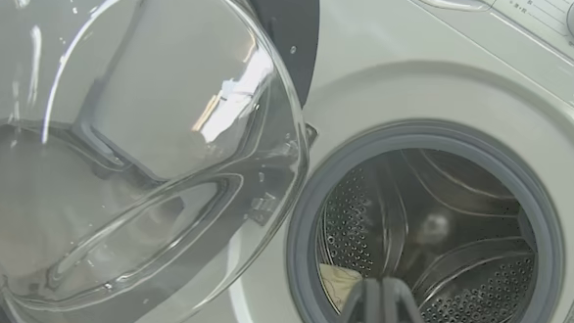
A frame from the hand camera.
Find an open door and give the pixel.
44,137
